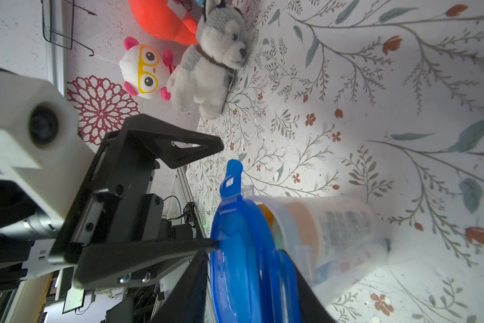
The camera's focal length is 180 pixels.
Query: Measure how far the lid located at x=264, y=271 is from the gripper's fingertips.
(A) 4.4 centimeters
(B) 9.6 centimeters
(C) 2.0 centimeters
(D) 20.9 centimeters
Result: (C) 2.0 centimeters
